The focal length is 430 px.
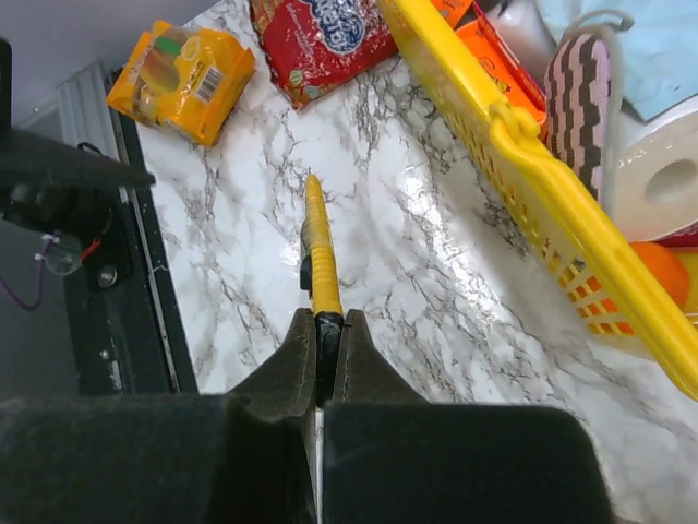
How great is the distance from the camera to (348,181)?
0.490 m

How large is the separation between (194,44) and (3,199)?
278 mm

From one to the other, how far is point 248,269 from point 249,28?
35.5cm

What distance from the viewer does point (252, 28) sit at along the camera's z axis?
563 millimetres

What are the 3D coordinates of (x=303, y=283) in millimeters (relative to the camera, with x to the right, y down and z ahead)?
(-19, 7, 170)

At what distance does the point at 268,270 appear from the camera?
1.619 feet

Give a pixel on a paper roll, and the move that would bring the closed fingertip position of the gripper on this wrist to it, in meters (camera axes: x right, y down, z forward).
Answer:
(664, 181), offset (0.228, -0.078, 0.151)

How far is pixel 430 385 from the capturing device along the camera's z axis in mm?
407

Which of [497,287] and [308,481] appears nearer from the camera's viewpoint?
[308,481]

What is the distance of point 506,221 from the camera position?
0.425m

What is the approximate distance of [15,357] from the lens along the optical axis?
1.901ft

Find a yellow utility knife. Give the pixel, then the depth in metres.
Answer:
(319,246), 0.168 metres

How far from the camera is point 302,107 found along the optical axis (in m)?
0.530

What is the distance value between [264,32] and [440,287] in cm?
39.3

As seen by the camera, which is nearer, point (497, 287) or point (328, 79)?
point (497, 287)

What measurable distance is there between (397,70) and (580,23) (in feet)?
0.884

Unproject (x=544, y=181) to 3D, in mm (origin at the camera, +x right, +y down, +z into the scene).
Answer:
(83, -36, 184)

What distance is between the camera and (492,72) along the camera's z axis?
12.28 inches
